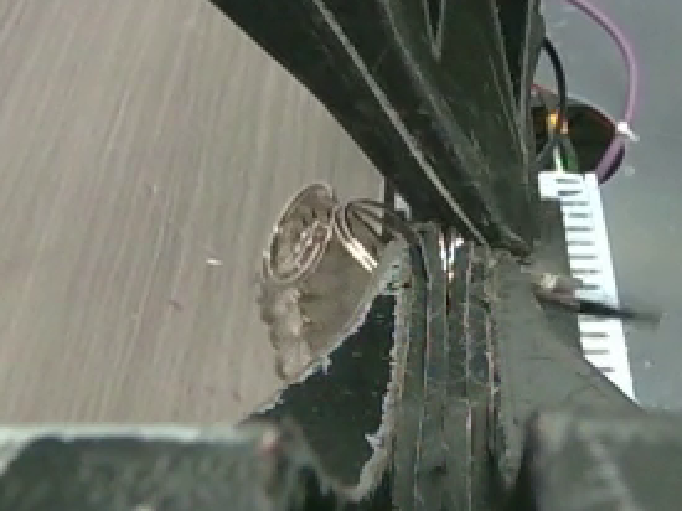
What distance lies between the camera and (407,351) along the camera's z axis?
9.8 cm

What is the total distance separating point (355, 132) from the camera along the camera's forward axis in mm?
163

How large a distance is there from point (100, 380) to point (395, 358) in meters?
0.467

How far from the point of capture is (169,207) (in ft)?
2.025

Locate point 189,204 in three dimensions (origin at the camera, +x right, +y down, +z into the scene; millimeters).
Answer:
(-91, -33, 618)

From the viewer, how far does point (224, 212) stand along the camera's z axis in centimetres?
61.2

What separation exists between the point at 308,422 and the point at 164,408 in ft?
1.504

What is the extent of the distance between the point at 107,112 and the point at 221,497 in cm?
67.0

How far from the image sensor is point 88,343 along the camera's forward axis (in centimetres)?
55.8

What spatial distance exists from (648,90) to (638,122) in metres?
0.035

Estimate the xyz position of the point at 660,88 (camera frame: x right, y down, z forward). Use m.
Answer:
(0.225, -0.117, 0.658)

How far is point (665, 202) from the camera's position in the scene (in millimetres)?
590

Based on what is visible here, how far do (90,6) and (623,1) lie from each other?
41.1 cm

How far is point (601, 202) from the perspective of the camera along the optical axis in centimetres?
59.4

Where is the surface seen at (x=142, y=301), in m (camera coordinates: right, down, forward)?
(-0.109, 0.024, 0.572)

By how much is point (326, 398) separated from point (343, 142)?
563mm

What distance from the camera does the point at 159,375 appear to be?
0.540m

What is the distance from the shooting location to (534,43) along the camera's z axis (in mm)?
181
